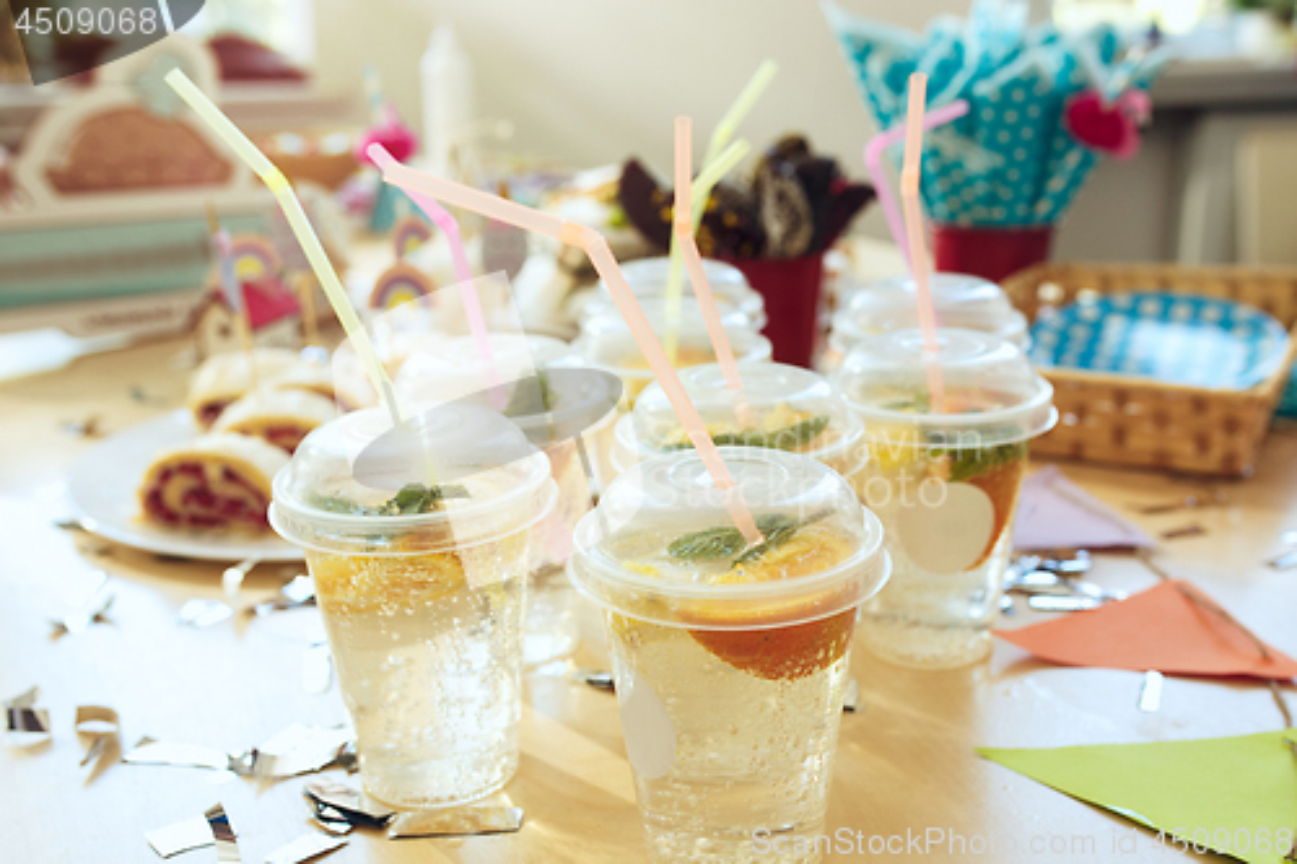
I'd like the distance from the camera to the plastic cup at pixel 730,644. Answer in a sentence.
The z-distance from the camera to the plastic cup at pixel 730,644 is 0.456 m.

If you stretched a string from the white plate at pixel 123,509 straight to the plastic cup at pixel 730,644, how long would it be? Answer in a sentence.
The plastic cup at pixel 730,644 lies at a distance from the white plate at pixel 123,509 of about 0.418 m.

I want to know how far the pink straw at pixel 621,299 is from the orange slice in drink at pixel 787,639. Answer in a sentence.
The direct distance between the pink straw at pixel 621,299 and the orange slice in drink at pixel 787,639 works out to 0.120 m.

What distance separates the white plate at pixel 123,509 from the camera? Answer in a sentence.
The white plate at pixel 123,509 lies at roughly 0.757 m from the camera.

